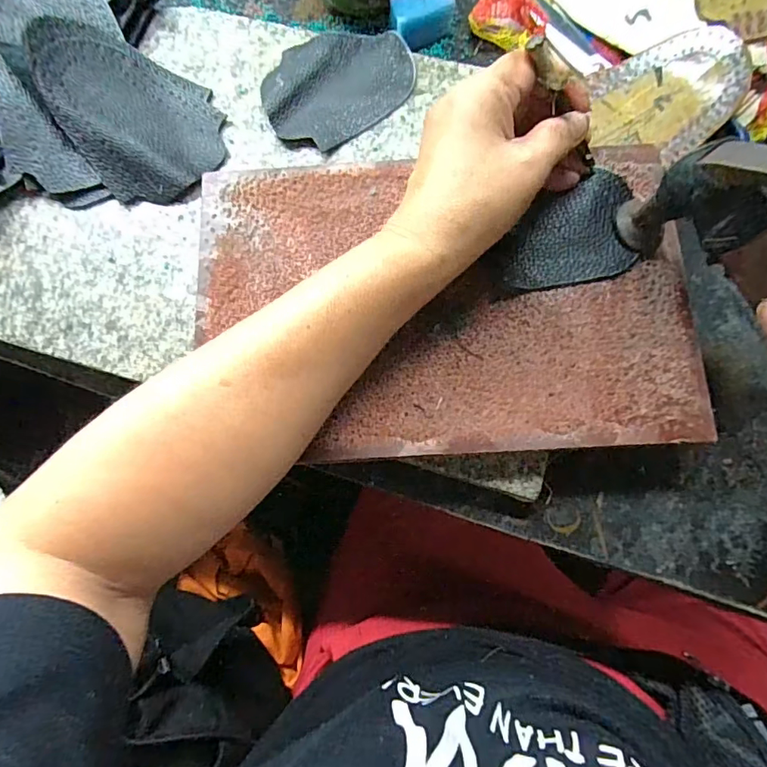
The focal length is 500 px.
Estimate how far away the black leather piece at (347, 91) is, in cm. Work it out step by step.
Edge pixels: (260, 87), (414, 87)
Physical size: about 10.6 cm
Size in the image = 414 - 260 = 154 px
Depth = focal length * physical size / size in the image = 500 * 10.6 / 154 = 34.4 cm
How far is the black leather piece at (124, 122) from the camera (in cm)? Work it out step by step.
Edge pixels: (40, 17), (180, 198)
Physical size: about 14.8 cm
Size in the image = sqrt((180 - 40)^2 + (198 - 17)^2) = 229 px
Depth = focal length * physical size / size in the image = 500 * 14.8 / 229 = 32.3 cm
